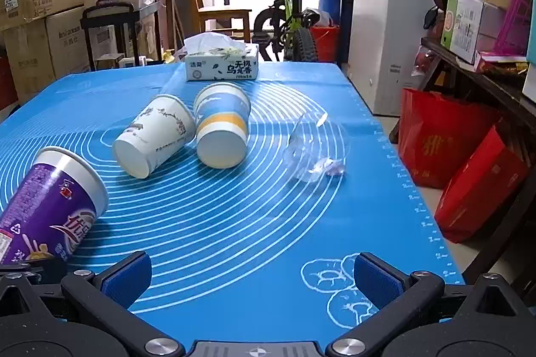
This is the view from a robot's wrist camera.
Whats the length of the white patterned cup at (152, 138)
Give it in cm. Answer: 9.5 cm
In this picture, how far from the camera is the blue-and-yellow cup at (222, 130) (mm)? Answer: 299 mm
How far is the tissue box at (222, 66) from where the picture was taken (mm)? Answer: 539 mm
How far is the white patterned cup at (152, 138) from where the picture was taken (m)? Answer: 0.297 m
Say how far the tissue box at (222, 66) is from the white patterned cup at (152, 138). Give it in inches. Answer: 11.6 in
